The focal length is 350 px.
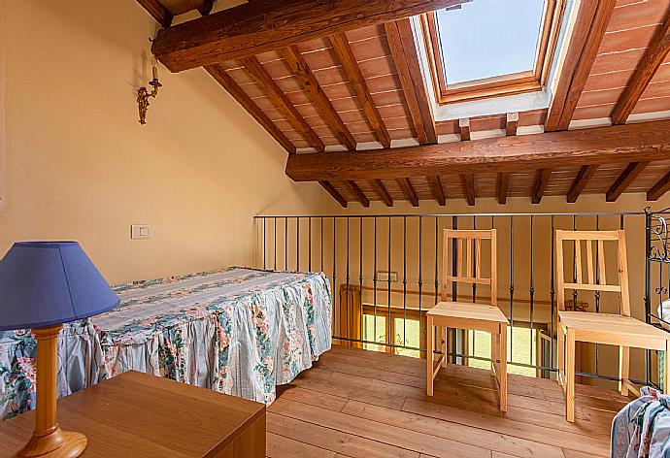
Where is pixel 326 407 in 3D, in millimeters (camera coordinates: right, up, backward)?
(-49, -1062, -2090)

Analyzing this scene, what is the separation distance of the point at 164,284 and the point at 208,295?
0.51m

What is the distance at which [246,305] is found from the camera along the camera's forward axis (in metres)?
1.91

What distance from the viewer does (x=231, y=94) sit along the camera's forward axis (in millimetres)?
3236

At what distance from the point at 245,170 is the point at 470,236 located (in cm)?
218

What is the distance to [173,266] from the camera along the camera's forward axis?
2719mm

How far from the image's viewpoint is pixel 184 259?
9.23 ft

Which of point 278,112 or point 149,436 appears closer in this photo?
point 149,436

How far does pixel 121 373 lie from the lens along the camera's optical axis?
1.24 meters

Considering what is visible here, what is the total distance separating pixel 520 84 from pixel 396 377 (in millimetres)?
2667

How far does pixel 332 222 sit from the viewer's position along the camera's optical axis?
5.55m

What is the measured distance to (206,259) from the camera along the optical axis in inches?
119

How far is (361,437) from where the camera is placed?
1794 mm

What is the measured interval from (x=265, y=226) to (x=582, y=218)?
4.04m

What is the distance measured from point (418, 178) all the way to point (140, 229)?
3166 millimetres

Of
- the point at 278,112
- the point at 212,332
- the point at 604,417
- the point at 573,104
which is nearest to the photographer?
the point at 212,332

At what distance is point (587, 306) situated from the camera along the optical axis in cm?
452

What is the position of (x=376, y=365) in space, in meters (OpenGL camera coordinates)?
(0.32, -1.05, -2.70)

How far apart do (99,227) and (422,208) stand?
415cm

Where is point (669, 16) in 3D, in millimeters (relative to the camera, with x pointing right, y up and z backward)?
(2001, 1269, -2098)

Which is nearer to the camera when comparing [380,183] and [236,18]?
[236,18]

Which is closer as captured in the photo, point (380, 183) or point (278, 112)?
point (278, 112)

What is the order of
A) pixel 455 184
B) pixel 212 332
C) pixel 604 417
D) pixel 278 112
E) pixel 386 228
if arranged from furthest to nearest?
pixel 386 228 > pixel 455 184 > pixel 278 112 > pixel 604 417 > pixel 212 332
